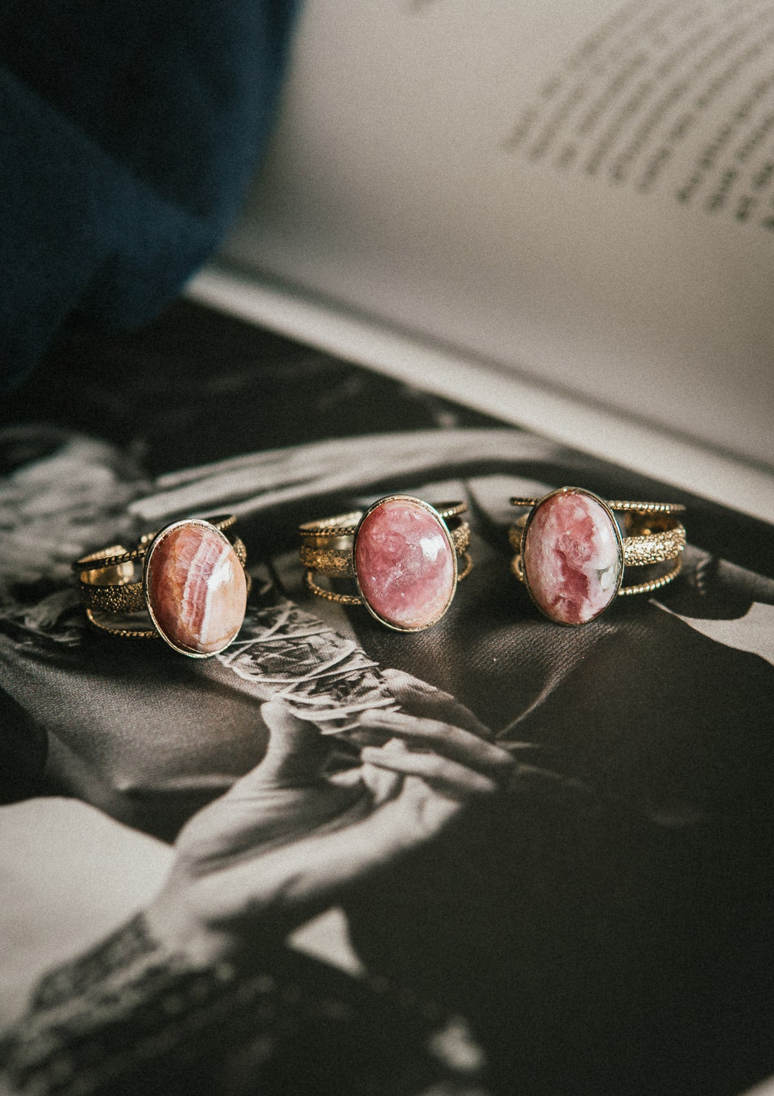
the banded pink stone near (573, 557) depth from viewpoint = 139mm.
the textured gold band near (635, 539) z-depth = 143mm.
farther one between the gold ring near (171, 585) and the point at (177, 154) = The point at (177, 154).
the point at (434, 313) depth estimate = 200mm.
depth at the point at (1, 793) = 120mm.
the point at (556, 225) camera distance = 175mm.
